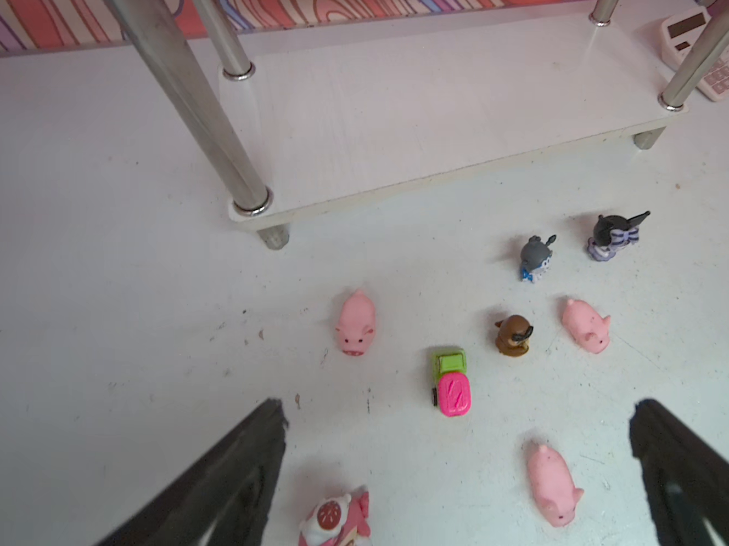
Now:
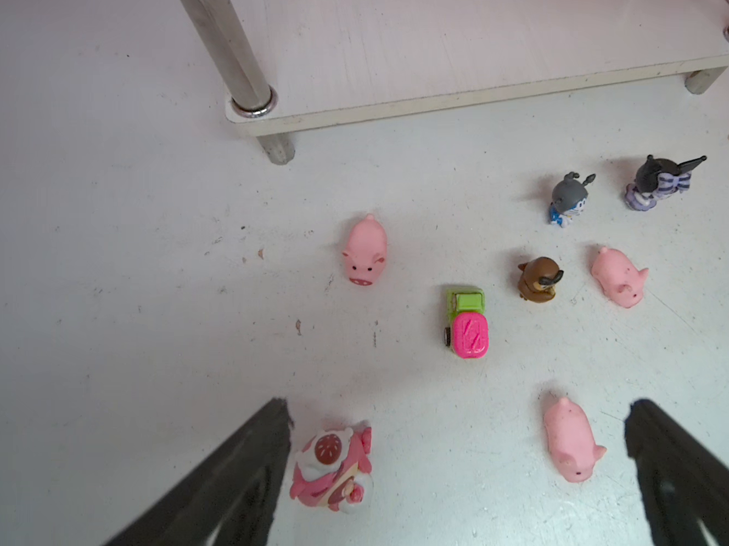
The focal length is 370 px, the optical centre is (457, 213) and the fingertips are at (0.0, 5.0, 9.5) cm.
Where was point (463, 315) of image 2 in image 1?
[446, 376]
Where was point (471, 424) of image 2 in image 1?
[461, 479]
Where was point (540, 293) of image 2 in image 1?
[515, 348]
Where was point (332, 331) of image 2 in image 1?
[329, 402]
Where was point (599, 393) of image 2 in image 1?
[577, 437]
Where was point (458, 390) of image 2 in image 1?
[447, 447]
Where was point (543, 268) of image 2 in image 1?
[515, 326]
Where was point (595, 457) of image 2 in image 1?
[575, 500]
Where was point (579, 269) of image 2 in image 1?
[551, 321]
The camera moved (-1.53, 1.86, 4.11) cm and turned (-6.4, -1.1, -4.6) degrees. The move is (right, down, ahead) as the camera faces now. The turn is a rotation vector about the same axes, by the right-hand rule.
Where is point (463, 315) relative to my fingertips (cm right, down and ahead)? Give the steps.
Match in image 1: (446, 376)
Lens distortion: small
Corrected for the turn = (446, 376) rotated by (6.4, 1.1, 4.6) degrees = (443, 328)
Parallax in x = 443 − 463 = -20 px
Pixels from centre = 443 − 457 = -14 px
Depth = (focal length × move right − pixels from centre × move ahead) ÷ parallax = (370 × (-1.53) − (-14) × 4.11) ÷ (-20) = (-566.1 − (-57.54)) ÷ (-20) = -508.56 ÷ (-20) = 25.4 cm
Right of the camera ≈ 0.4 cm
Down from the camera ≈ 6.6 cm
From the fingertips = (right, down, depth) − fingertips = (0.4, 6.6, 25.4) − (0.0, 5.0, 9.5) = (0.4, 1.6, 15.9) cm
Would closing now pinch that exact spot? no
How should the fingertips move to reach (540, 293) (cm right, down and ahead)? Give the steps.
Match in image 1: (515, 348)
Lens distortion: small
Corrected for the turn = (515, 348) rotated by (6.4, 1.1, 4.6) degrees = (511, 307)
Parallax in x = 511 − 540 = -29 px
Pixels from centre = 511 − 457 = 54 px
Depth = (focal length × move right − pixels from centre × move ahead) ÷ parallax = (370 × (-1.53) − 54 × 4.11) ÷ (-29) = (-566.1 − 221.94) ÷ (-29) = -788.04 ÷ (-29) = 27.2 cm
Right of the camera ≈ 6.1 cm
Down from the camera ≈ 5.5 cm
From the fingertips = (right, down, depth) − fingertips = (6.1, 5.5, 27.2) − (0.0, 5.0, 9.5) = (6.1, 0.5, 17.7) cm
Would closing now pinch that exact spot? no
